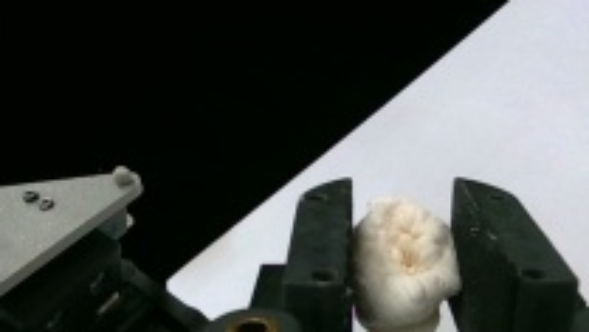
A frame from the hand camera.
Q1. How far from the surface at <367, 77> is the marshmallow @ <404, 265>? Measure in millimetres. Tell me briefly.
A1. Straight-line distance, the marshmallow @ <404, 265> to the surface at <367, 77>: 1078 millimetres.

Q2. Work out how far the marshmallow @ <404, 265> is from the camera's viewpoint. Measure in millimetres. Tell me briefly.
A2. The depth of the marshmallow @ <404, 265> is 91 millimetres.

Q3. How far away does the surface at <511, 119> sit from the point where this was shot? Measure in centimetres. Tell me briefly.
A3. The depth of the surface at <511, 119> is 37.4 centimetres.

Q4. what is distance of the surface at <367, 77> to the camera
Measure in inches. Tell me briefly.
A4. The estimated depth of the surface at <367, 77> from the camera is 45.1 inches.

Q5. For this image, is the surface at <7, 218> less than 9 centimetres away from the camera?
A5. nope

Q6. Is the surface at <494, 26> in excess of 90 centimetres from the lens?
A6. nope

